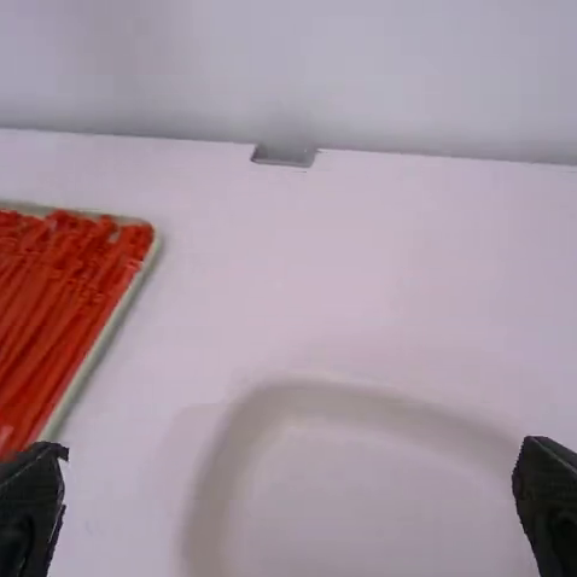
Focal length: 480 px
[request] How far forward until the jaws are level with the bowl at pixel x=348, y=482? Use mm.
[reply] 134 millimetres
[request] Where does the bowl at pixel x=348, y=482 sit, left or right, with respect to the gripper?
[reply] right
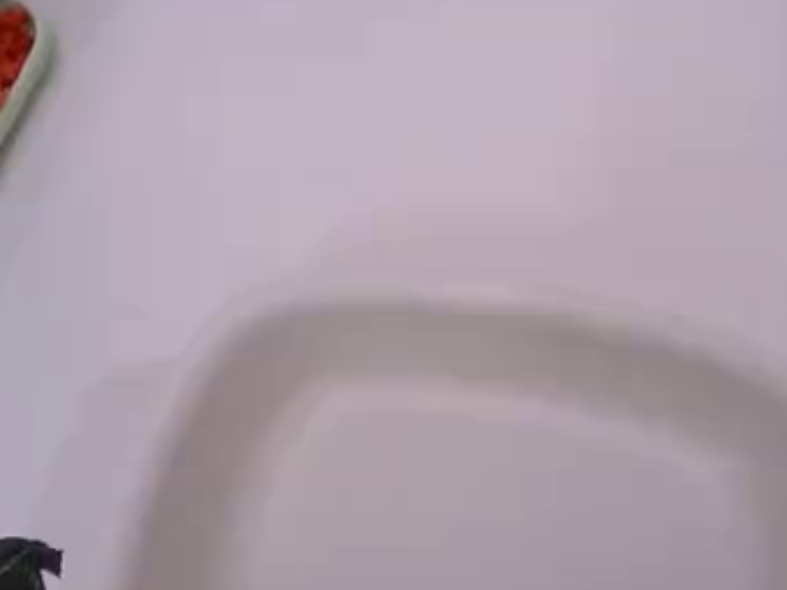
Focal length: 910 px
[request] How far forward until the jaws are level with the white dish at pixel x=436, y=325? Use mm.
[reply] 170 millimetres
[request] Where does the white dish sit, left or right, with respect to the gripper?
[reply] left
